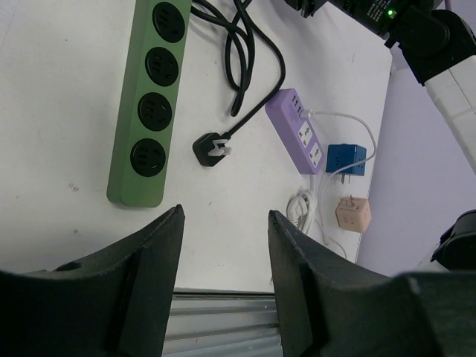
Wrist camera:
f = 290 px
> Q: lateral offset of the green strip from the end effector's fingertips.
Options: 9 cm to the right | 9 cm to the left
9 cm to the left
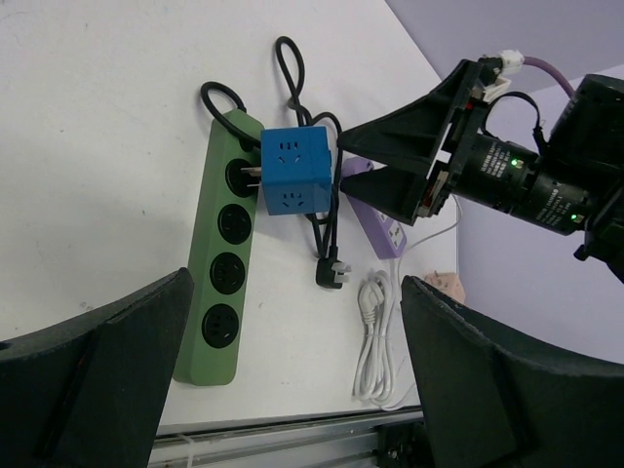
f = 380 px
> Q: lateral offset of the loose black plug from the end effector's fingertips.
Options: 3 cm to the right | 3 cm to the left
3 cm to the right
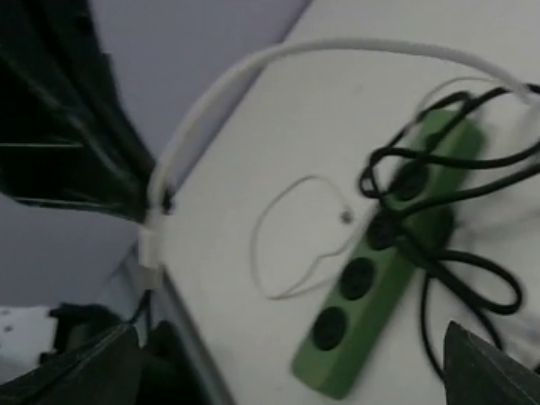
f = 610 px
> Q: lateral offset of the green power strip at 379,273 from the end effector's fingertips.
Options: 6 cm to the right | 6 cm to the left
6 cm to the right
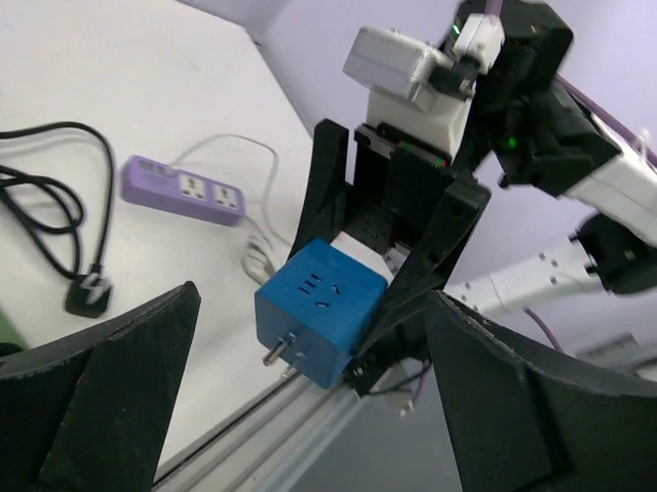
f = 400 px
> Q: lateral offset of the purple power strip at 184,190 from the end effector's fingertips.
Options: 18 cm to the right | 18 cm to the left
18 cm to the left
